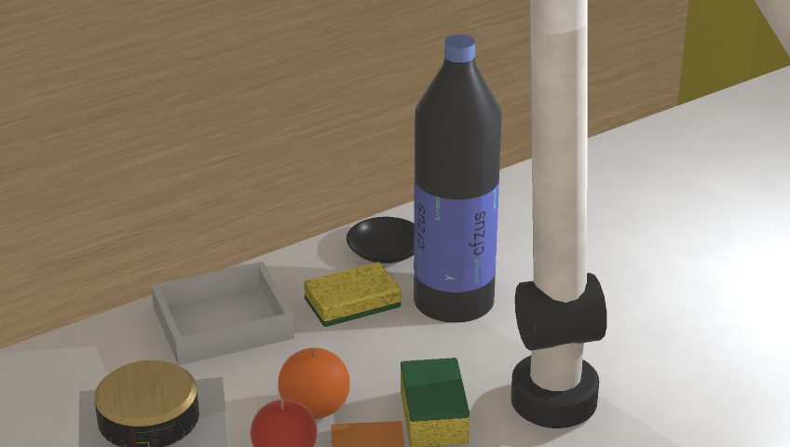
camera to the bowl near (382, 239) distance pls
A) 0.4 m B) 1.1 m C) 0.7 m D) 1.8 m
D
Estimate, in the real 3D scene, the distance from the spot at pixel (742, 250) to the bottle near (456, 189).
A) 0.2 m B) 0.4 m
B
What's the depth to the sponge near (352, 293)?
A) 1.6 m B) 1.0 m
A
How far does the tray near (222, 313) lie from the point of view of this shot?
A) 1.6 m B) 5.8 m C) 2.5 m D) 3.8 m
A
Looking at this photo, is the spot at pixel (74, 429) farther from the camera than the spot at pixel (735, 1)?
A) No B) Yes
A
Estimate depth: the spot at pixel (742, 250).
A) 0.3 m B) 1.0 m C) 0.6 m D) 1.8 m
D
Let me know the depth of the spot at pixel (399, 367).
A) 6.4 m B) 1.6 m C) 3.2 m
B
